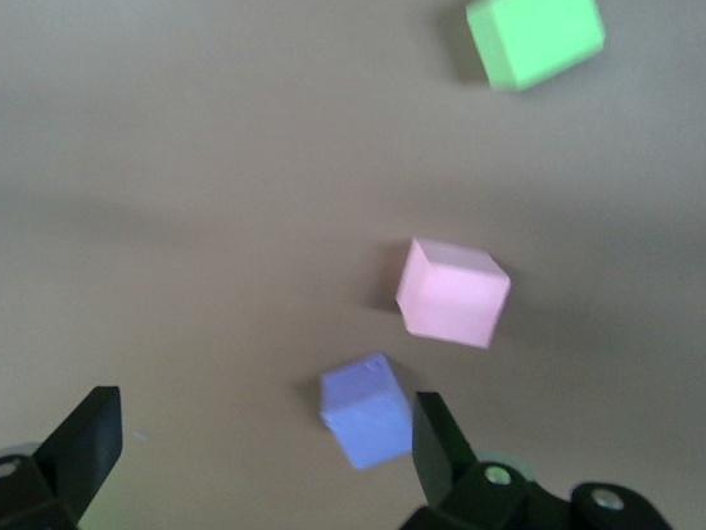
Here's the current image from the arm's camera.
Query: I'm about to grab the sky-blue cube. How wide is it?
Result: 6.8cm.
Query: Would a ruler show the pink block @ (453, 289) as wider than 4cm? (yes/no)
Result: Yes.
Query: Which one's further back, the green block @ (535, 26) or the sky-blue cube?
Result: The sky-blue cube.
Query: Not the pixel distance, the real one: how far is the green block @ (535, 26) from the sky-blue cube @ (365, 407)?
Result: 30.7cm.
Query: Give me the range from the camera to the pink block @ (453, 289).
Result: 37.4cm.
